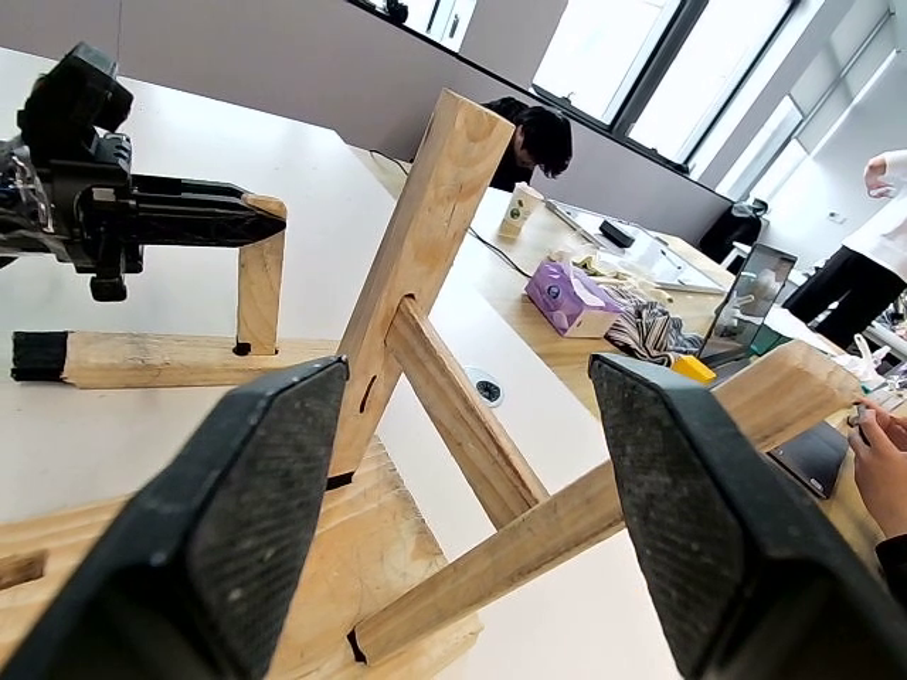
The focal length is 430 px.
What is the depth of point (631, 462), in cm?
8.1
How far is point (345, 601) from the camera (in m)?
0.22
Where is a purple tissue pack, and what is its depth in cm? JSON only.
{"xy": [574, 305], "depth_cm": 62.4}
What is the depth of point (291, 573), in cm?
7.5
